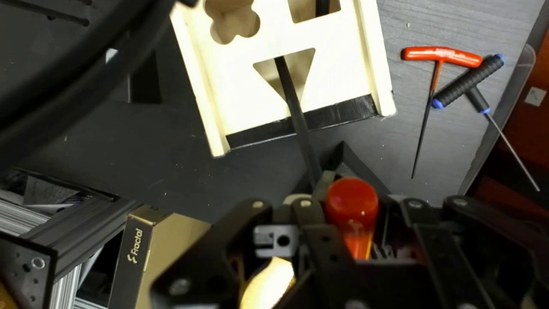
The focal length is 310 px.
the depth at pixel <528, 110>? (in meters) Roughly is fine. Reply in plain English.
The estimated depth of pixel <528, 110> from the camera is 1.03 m.

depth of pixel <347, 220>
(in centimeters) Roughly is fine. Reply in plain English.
Pixel <347, 220> is at a depth of 12 cm.

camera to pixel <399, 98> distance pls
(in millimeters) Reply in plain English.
From where the picture was taken, pixel <399, 98> is about 350 mm away.

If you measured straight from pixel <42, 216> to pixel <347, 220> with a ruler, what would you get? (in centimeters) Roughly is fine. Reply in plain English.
A straight line from pixel <42, 216> to pixel <347, 220> would be 45 cm long.

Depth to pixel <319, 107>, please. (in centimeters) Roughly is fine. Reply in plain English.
Along the camera's viewing axis, pixel <319, 107> is 23 cm out.

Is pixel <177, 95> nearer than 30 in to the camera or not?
yes

